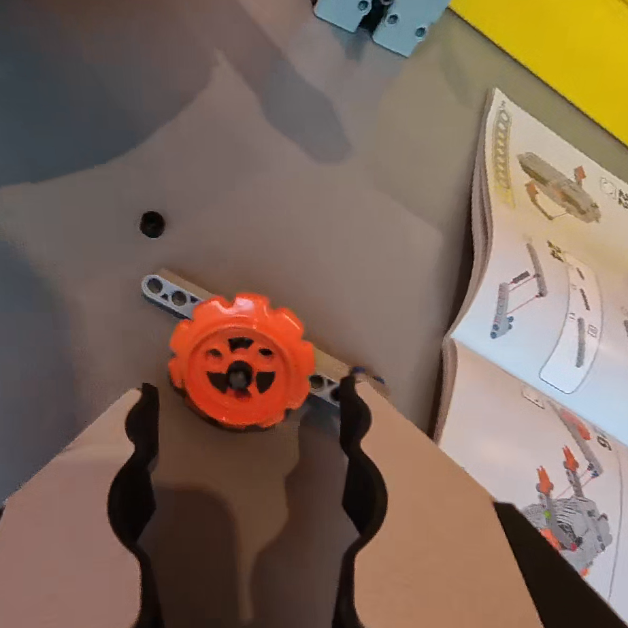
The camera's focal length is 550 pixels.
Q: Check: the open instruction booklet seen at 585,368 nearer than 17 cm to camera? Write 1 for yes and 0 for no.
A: 0
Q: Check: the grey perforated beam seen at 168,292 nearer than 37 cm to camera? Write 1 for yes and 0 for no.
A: 1
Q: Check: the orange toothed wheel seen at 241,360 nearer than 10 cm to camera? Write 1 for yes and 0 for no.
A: 0
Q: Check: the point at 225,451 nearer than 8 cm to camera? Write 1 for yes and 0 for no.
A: 0
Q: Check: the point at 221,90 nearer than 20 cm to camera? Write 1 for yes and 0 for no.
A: 0
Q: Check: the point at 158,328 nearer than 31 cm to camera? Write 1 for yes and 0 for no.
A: 1
